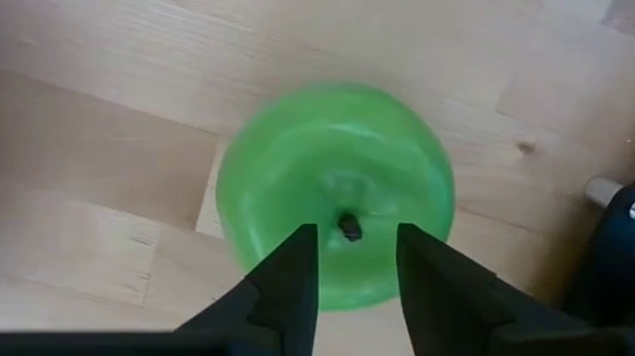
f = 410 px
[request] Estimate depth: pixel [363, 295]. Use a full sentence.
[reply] In this image, the depth of pixel [363, 295] is roughly 12.1 centimeters.
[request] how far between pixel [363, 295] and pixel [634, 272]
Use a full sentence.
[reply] Pixel [363, 295] and pixel [634, 272] sit about 13.2 centimeters from each other.
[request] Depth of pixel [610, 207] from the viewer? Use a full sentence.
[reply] Looking through the camera, pixel [610, 207] is about 16.6 centimeters away.
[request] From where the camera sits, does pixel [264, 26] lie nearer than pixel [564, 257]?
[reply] Yes
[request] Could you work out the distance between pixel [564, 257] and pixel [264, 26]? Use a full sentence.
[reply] The estimated distance from pixel [264, 26] to pixel [564, 257] is 17.4 centimeters.
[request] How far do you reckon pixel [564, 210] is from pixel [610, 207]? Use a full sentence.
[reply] The vector from pixel [564, 210] to pixel [610, 207] has a length of 2.1 centimeters.
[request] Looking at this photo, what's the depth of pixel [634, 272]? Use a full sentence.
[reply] Measured from the camera, pixel [634, 272] is 17.2 centimeters away.
